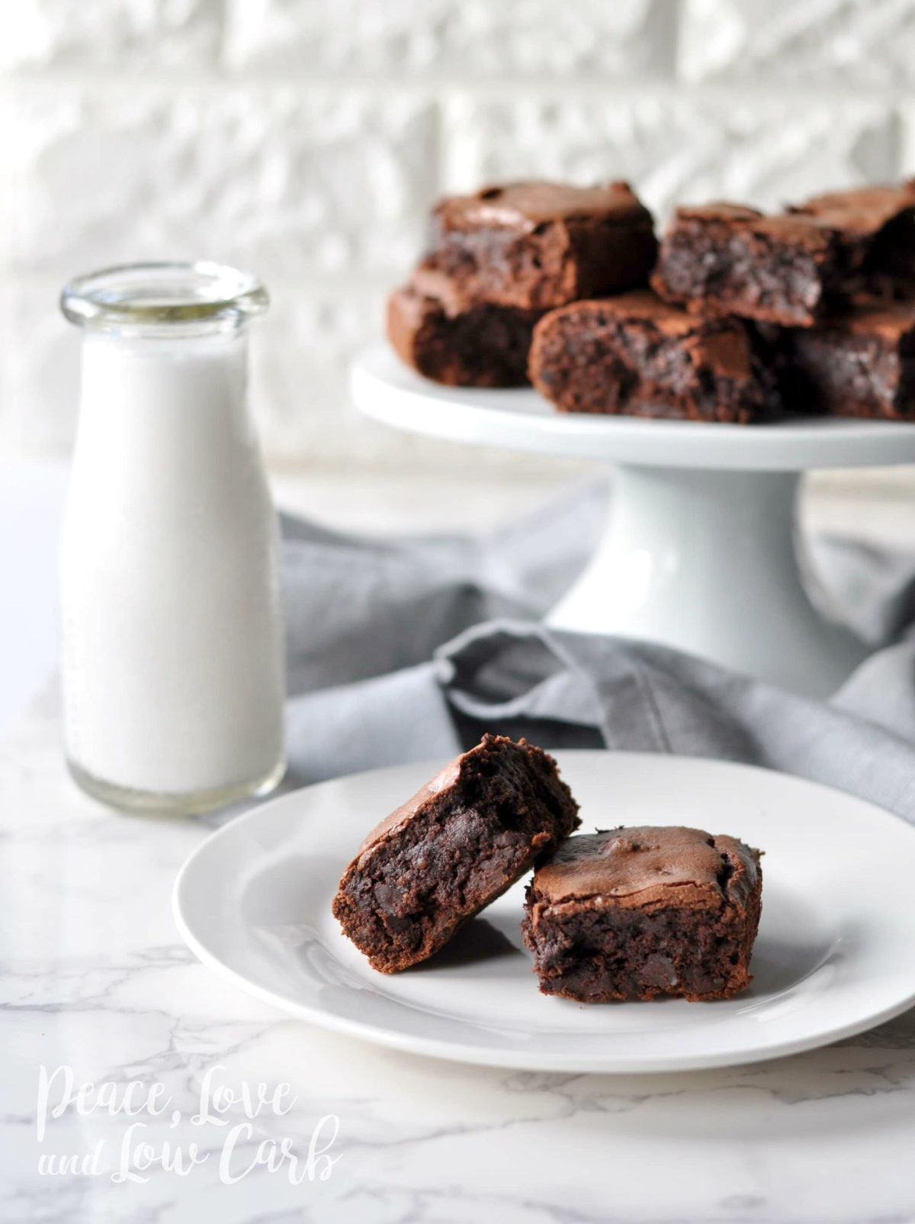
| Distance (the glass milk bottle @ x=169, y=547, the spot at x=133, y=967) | 11 cm. |
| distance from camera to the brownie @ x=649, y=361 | 69 cm. |
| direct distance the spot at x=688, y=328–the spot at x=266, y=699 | 16 cm. |
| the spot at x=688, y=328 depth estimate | 68 cm. |
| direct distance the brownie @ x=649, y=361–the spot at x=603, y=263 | 4 cm. |
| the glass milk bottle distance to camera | 63 cm. |
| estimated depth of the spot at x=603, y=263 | 72 cm. |
